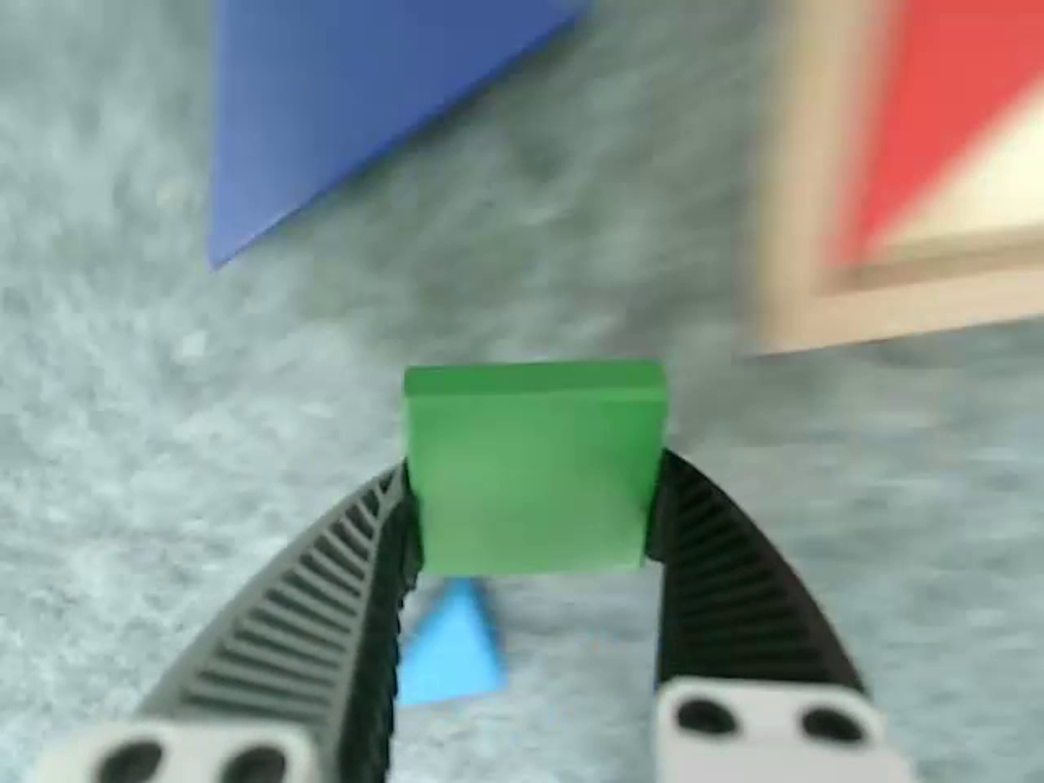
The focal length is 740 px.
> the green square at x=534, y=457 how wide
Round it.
Approx. 4 centimeters
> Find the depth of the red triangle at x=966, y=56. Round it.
Approx. 10 centimeters
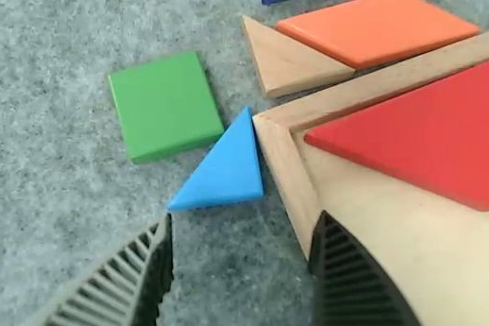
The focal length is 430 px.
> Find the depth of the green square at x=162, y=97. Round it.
Approx. 14 centimeters
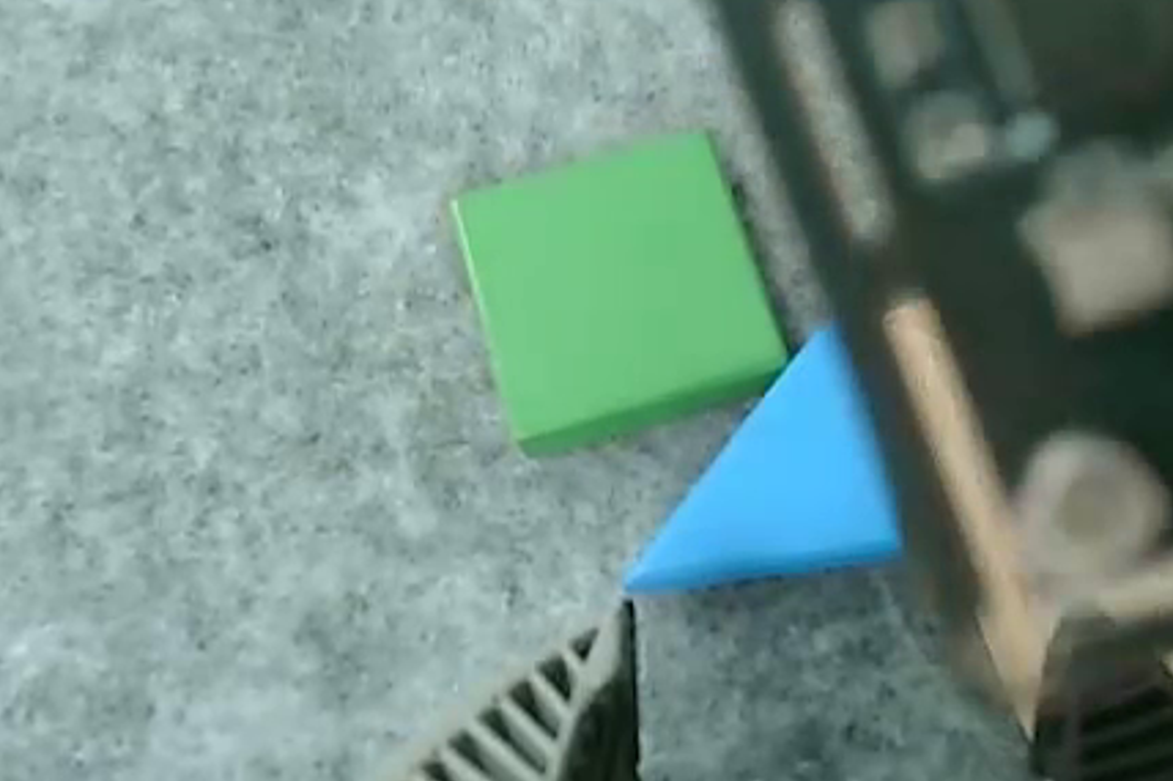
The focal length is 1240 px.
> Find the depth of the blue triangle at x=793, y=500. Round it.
Approx. 13 centimeters
